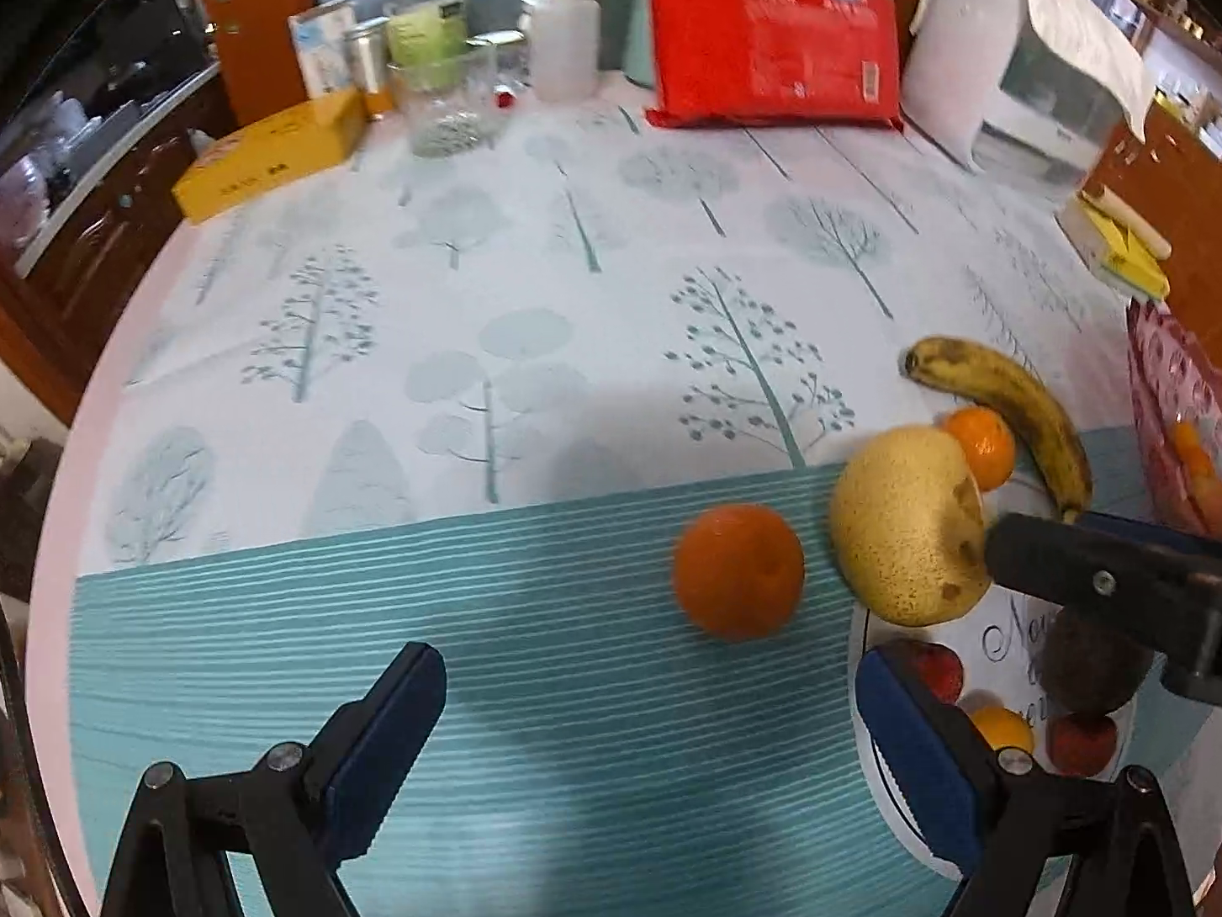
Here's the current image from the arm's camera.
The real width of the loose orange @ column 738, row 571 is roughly 1.7 inches.
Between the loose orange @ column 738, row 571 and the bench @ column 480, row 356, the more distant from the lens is the bench.
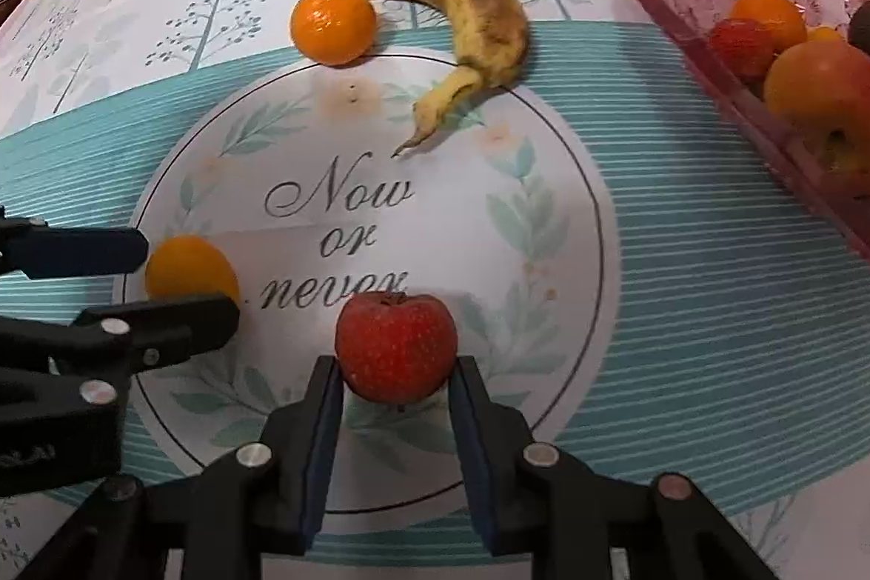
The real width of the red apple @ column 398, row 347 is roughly 1.2 inches.
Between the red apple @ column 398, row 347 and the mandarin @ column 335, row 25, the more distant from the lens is the mandarin.
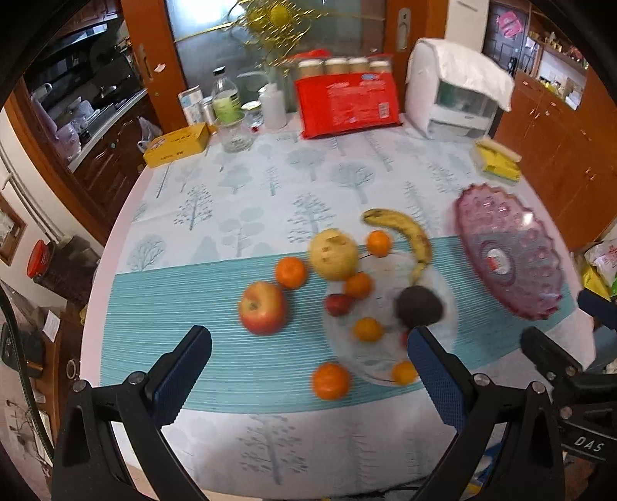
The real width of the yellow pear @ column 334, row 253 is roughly 2.6 inches.
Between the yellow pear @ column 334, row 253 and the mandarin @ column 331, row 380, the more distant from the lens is the yellow pear.
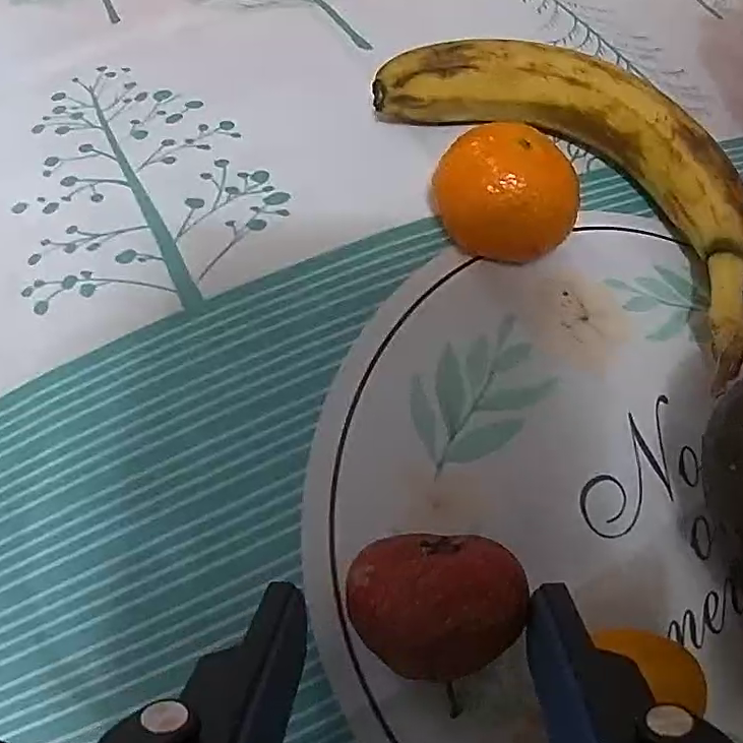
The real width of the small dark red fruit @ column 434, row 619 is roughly 1.3 inches.
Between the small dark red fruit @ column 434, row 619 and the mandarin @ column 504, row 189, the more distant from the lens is the mandarin.
